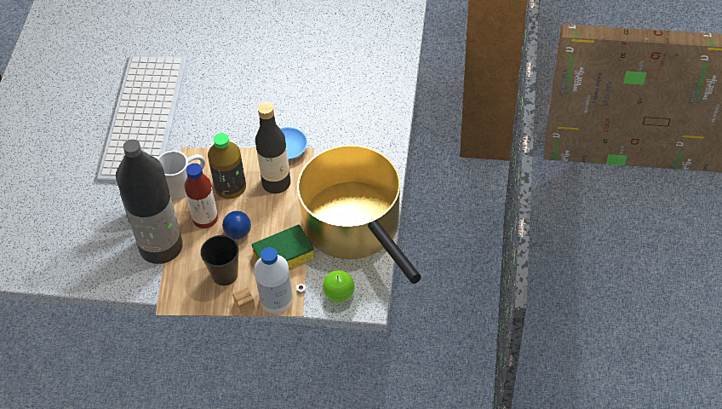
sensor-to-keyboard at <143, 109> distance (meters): 2.53
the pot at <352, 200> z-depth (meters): 2.38
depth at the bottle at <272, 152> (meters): 2.30
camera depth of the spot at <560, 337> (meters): 3.09
